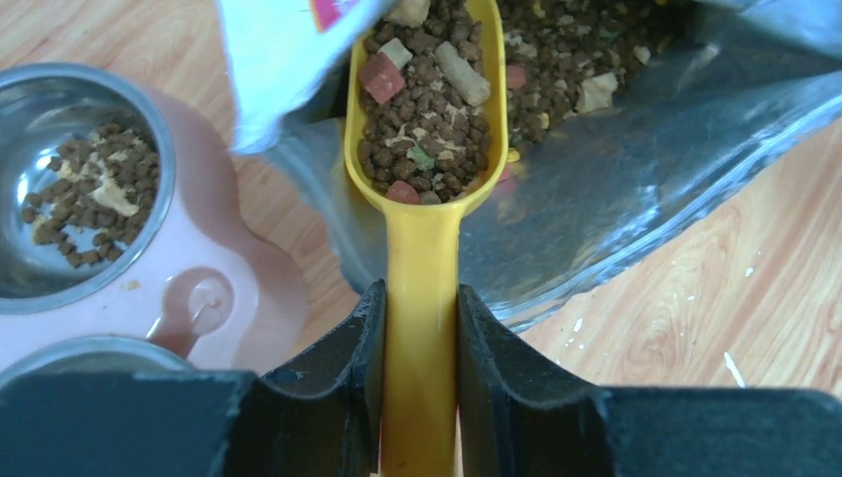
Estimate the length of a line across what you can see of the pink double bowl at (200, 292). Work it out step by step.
Physical span ≈ 13.6 cm
Opposite edges: (153, 90), (153, 342)
Span in the image = 342 - 90 = 252 px
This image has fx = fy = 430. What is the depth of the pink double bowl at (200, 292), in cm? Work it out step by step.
Depth = focal length * physical span / span in the image = 430 * 13.6 / 252 = 23.2 cm
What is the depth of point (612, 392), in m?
0.034
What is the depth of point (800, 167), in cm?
30.4
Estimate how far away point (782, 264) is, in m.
0.288
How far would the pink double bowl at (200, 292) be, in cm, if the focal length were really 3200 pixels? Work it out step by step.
Depth = focal length * physical span / span in the image = 3200 * 13.6 / 252 = 172.7 cm
